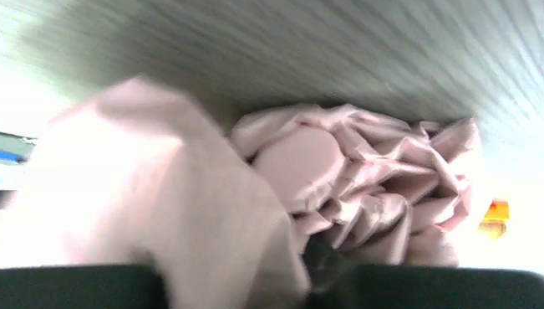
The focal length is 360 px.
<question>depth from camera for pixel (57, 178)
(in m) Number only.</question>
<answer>0.070</answer>
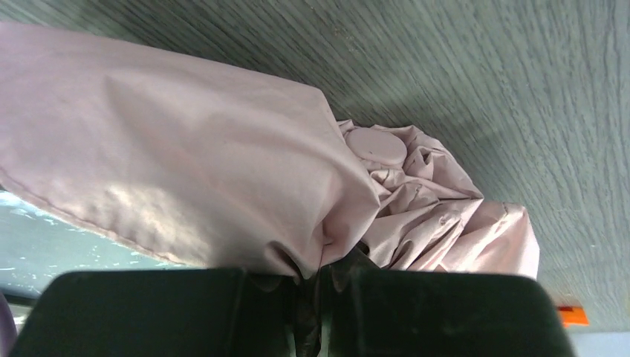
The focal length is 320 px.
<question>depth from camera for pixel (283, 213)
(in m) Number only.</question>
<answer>0.084</answer>
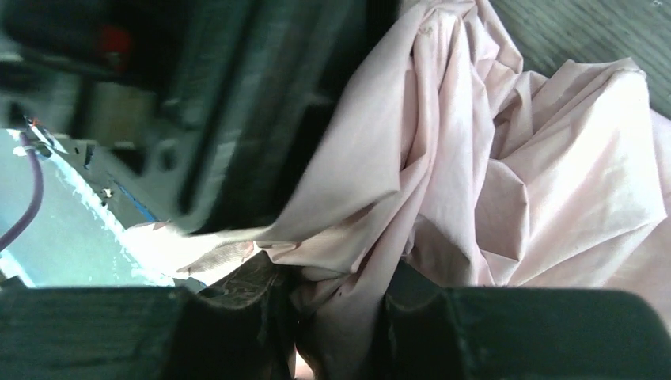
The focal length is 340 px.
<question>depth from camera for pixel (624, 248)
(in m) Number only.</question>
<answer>0.095</answer>
